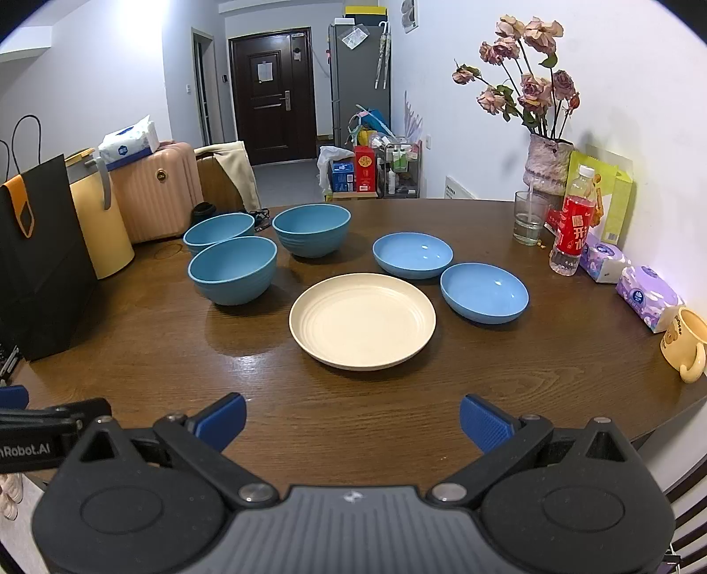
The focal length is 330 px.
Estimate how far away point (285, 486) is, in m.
0.293
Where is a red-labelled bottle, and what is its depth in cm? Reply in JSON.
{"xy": [580, 200], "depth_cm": 48.2}
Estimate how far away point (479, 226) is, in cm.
75.4
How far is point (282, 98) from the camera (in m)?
4.009
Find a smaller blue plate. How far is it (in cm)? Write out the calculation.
Location: (408, 256)
Edges: (374, 255), (453, 255)
Span in the image = 453 − 374 = 79 px
True span ≈ 14.7 cm
Distance = focal length × true span / span in the image = 330 × 14.7 / 79 = 61.4 cm
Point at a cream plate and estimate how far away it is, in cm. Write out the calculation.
Location: (359, 321)
Edges: (289, 322), (435, 322)
Span in the image = 435 − 289 = 146 px
True span ≈ 20.1 cm
Distance = focal length × true span / span in the image = 330 × 20.1 / 146 = 45.4 cm
